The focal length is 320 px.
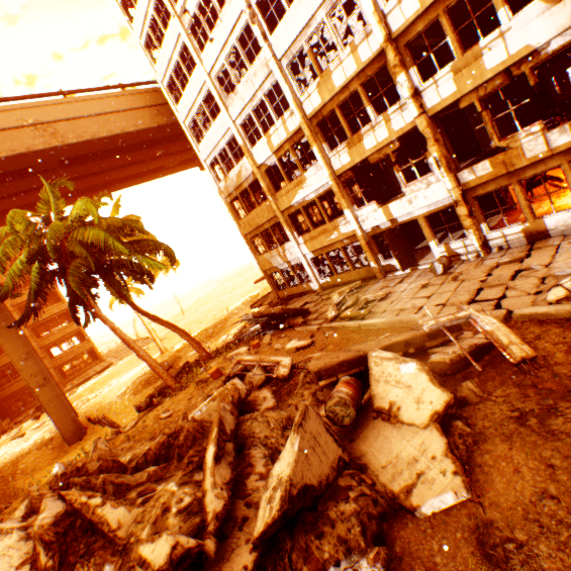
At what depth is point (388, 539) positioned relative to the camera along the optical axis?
14.3 feet

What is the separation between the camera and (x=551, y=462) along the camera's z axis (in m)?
4.22

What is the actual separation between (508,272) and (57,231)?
17848 mm

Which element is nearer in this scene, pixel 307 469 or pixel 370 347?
pixel 307 469

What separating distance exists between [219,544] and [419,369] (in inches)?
159

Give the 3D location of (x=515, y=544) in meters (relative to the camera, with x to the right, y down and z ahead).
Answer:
(2.54, 2.83, 3.67)

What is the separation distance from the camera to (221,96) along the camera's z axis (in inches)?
738

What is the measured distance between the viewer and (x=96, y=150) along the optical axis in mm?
23658

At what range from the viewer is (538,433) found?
15.3 ft

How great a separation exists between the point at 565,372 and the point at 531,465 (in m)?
2.40

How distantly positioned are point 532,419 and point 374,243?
12.2 meters

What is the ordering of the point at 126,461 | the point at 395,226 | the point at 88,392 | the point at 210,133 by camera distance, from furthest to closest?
the point at 88,392 > the point at 210,133 > the point at 395,226 > the point at 126,461

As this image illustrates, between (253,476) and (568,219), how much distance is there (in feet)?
39.8

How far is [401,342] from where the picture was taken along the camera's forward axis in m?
7.52

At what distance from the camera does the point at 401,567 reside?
158 inches

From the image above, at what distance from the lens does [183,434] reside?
6585 mm

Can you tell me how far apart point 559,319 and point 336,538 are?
6573 mm

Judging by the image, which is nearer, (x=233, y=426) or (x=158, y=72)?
(x=233, y=426)

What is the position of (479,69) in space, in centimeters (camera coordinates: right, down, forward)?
(617, -688, 994)

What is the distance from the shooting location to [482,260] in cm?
1215

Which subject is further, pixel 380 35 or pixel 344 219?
pixel 344 219

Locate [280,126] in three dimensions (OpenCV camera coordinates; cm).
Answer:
(-25, -843, 1677)

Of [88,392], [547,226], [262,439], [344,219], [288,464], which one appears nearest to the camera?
[288,464]
